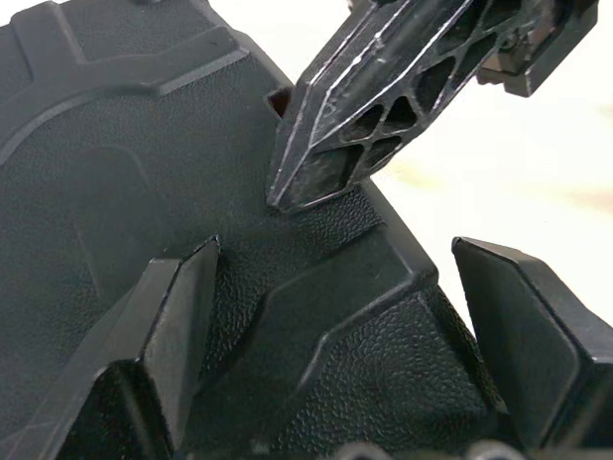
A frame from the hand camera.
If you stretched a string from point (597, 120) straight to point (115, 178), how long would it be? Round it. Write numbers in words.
twenty-one centimetres
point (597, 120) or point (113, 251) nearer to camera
point (113, 251)
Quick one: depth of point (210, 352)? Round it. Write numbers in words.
nine centimetres
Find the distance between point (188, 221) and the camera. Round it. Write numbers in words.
eleven centimetres
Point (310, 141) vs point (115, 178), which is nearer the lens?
point (310, 141)
